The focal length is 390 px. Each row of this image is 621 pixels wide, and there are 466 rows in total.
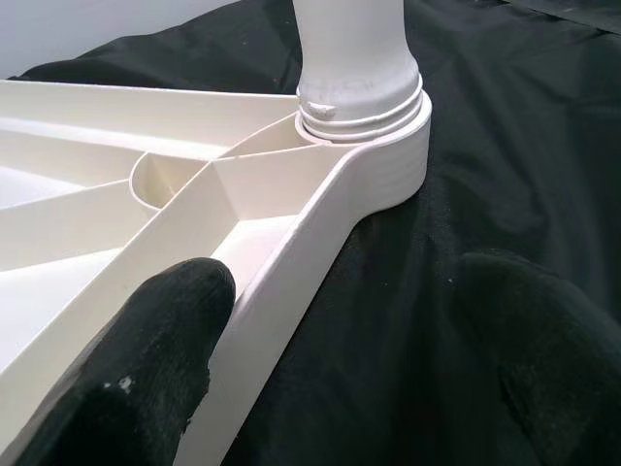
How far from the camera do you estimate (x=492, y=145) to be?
0.656ft

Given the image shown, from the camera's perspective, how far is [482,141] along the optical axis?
7.99 inches

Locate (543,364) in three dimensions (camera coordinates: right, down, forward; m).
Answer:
(0.042, 0.024, 0.070)

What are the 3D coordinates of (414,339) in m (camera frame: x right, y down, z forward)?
(0.035, 0.037, 0.132)

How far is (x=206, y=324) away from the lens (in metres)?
0.08

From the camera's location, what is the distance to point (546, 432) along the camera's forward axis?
6.9cm

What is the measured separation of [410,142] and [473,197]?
0.153 feet

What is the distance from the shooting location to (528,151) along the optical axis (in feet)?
0.61

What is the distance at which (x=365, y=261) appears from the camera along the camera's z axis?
16.0 centimetres

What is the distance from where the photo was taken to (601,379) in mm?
60

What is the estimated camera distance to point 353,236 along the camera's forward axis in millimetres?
167

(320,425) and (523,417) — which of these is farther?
(320,425)

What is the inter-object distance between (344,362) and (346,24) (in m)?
0.12

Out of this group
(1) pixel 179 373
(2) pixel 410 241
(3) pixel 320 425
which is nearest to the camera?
(1) pixel 179 373

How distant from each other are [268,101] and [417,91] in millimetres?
67

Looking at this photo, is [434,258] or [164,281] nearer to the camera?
[164,281]

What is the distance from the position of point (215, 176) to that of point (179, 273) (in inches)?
4.43

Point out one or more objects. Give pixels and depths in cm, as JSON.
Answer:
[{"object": "threaded collar", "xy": [365, 126], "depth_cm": 14.8}]
